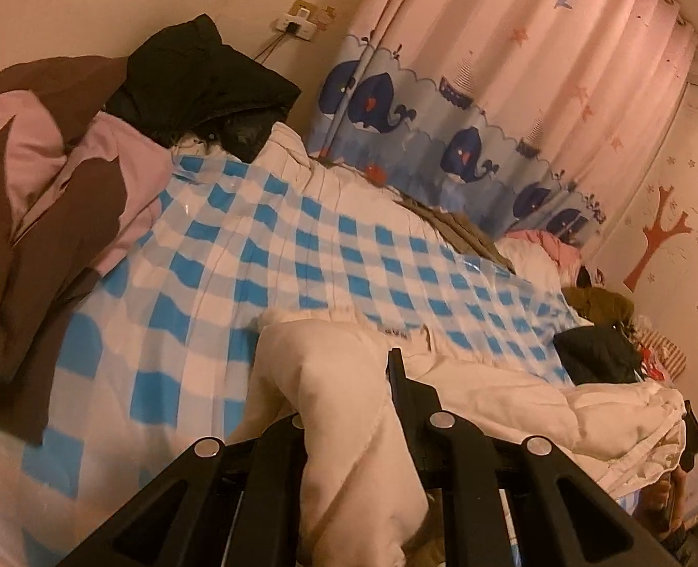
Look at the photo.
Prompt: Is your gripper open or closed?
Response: Partly open, with fabric between its jaws

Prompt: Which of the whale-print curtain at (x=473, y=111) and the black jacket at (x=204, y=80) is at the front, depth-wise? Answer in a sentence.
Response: Comparing the whale-print curtain at (x=473, y=111) and the black jacket at (x=204, y=80), the smaller distance from the camera belongs to the black jacket.

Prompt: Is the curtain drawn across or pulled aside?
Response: The curtain is drawn across.

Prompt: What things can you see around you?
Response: I can see a checked sheet, a whale-print curtain, a cream padded garment, some dark clothes, a pink and brown fabric item and a wall socket with a plug.

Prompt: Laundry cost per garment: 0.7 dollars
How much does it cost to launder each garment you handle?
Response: 0.7 dollars

